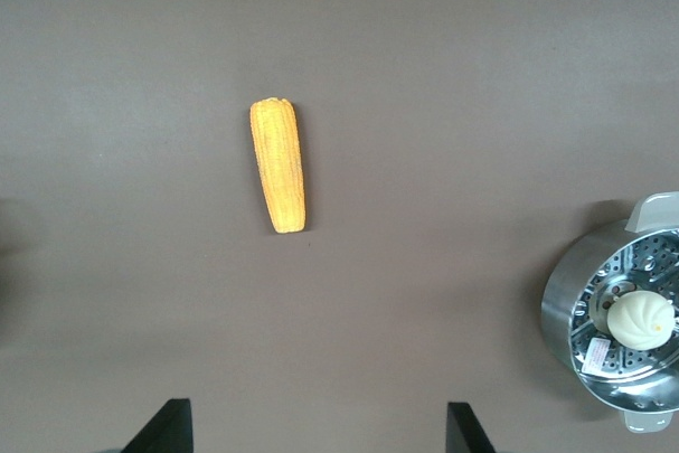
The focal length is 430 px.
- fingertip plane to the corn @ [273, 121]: 0.342 meters
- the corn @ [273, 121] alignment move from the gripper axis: 0.073 meters left; 0.170 meters up
